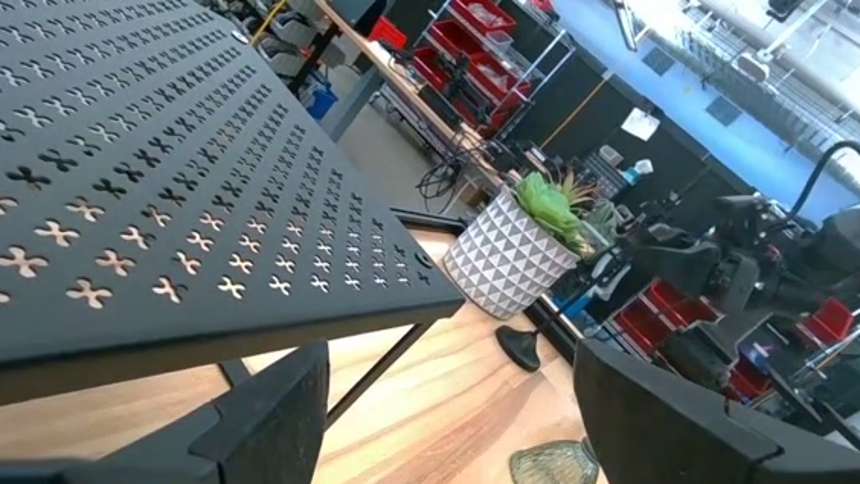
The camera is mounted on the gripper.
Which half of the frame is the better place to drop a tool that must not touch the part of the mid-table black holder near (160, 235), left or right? Right
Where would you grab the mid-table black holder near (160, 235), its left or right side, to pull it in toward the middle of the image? Right
